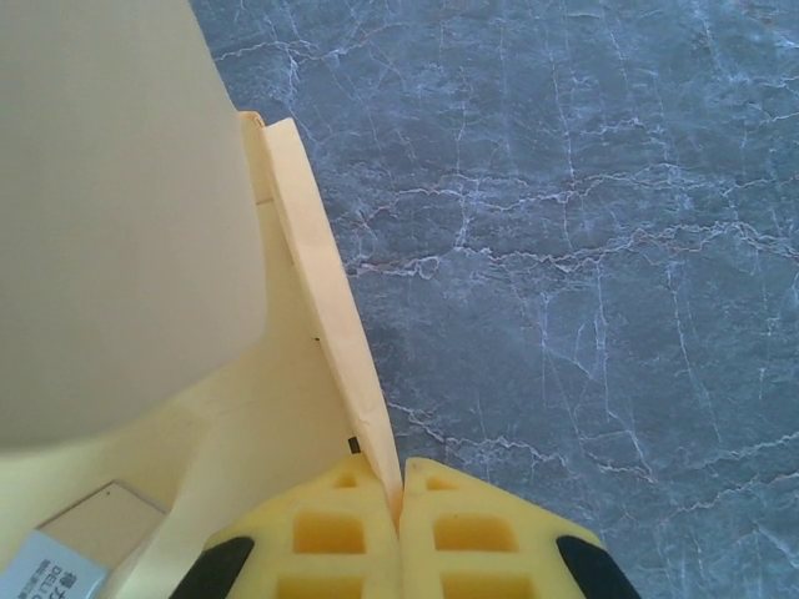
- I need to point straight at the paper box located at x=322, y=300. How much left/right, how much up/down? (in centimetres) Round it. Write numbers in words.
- left: two centimetres, up: three centimetres
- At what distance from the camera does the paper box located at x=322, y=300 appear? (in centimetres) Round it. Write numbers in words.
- nine centimetres
